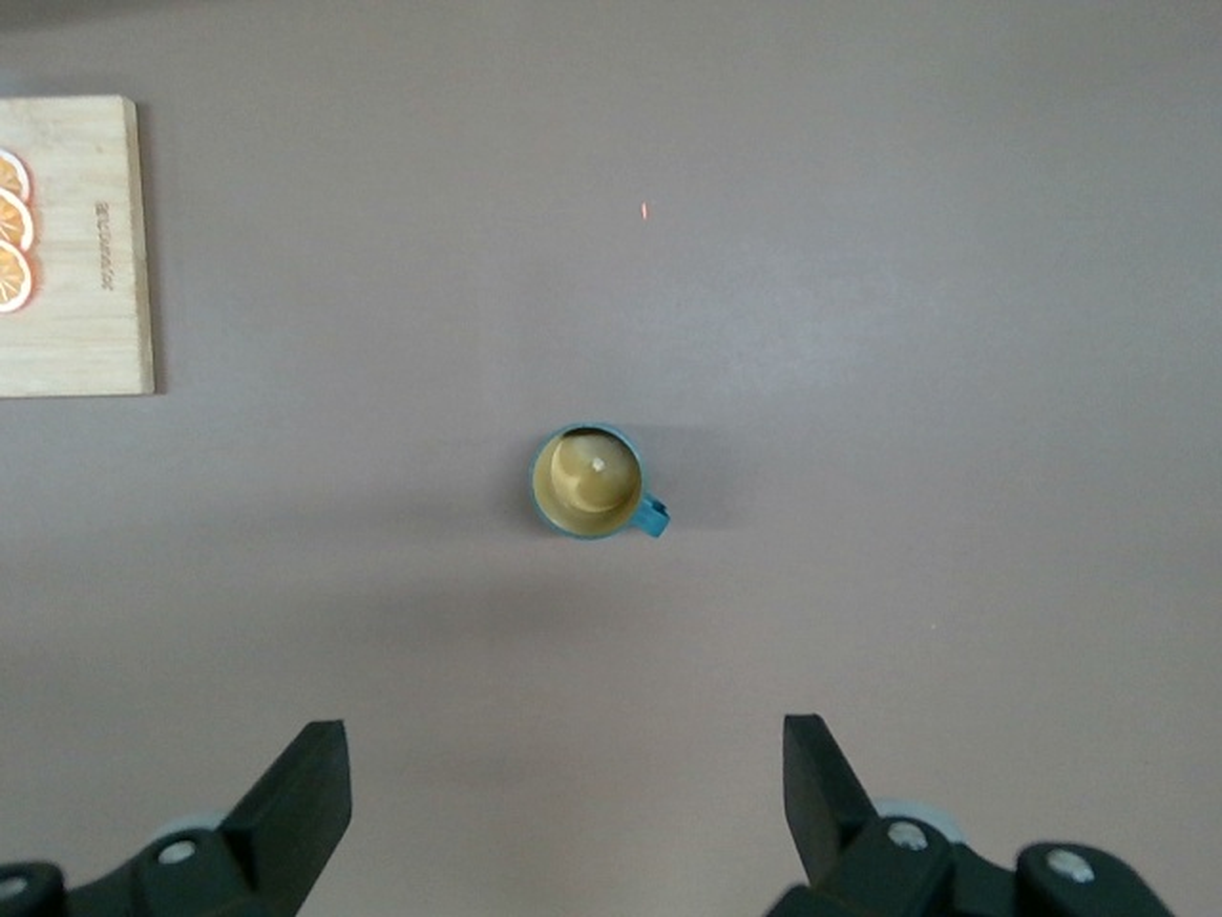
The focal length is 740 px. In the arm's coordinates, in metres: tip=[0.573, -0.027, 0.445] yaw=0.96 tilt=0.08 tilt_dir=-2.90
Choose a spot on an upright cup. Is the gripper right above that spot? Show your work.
Upright cup: at (590, 482)
Where the gripper would land: (630, 503)
Offset right in the picture: about -0.033 m
Offset up in the picture: about 0.016 m
Picture right, in the arm's axes = (cos(yaw), sin(yaw)) = (cos(0.96), sin(0.96)) = (0.574, 0.819)
Picture up, in the arm's axes = (-sin(yaw), cos(yaw)) = (-0.819, 0.574)
Move = offset right * picture right + offset up * picture up = -0.033 * (0.574, 0.819) + 0.016 * (-0.819, 0.574) = (-0.032, -0.018) m
Target = tip + move = (0.573, -0.027) + (-0.032, -0.018) = (0.541, -0.045) m
Length of the move = sqrt((-0.032)^2 + (-0.018)^2) = 0.037 m
Lined up (within 0.02 m)? 0.037 >= 0.02, so no
